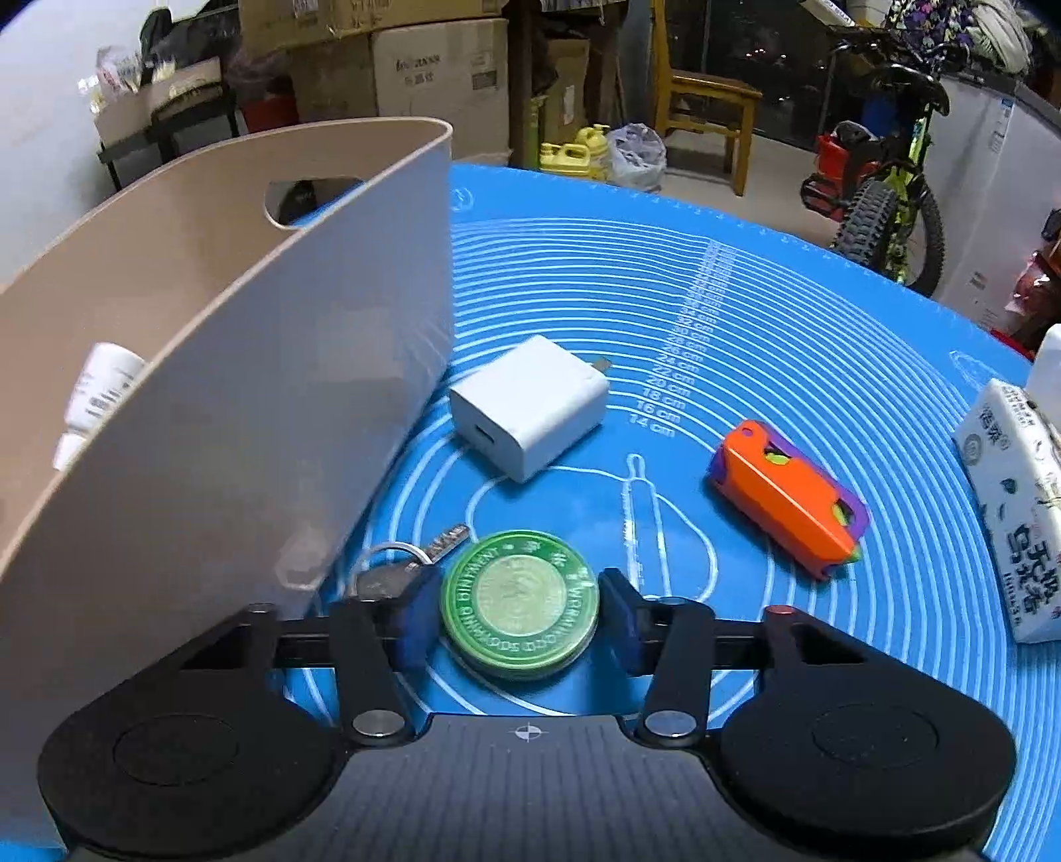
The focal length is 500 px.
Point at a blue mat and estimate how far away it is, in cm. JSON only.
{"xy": [730, 299], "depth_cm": 28.6}
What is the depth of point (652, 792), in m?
0.045
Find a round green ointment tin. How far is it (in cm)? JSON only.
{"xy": [521, 601], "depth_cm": 13.2}
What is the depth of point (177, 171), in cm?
19.4
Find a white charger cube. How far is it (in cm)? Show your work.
Location: (531, 405)
Opposite edges: (472, 447), (582, 359)
Apparent span = √((582 − 472)² + (447 − 359)²) = 141 px
Physical span ≈ 5.8 cm
Distance = focal length × physical span ÷ apparent span = 500 × 5.8 ÷ 141 = 20.6 cm
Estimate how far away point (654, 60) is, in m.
1.298
